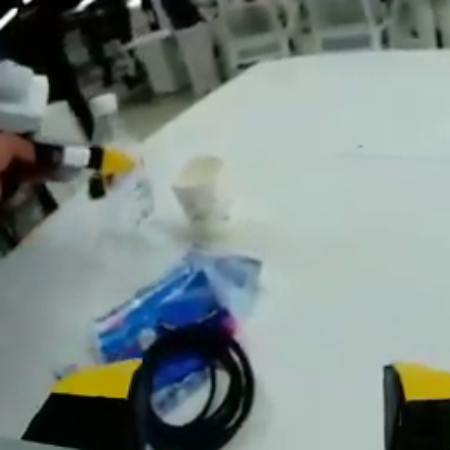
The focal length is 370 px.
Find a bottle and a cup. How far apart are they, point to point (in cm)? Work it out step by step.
Bottle: at (110, 131), depth ≈ 43.5 cm
Cup: at (195, 185), depth ≈ 39.8 cm
Gap across the image ≈ 13.7 cm
Depth gap = 43.5 - 39.8 = 3.7 cm
Straight-line distance = √(gap across the image² + depth gap²) = √(13.7² + 3.7²) = 14.2 cm
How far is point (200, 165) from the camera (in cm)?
43.9
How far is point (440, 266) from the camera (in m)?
0.310
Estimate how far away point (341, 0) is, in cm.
230.4
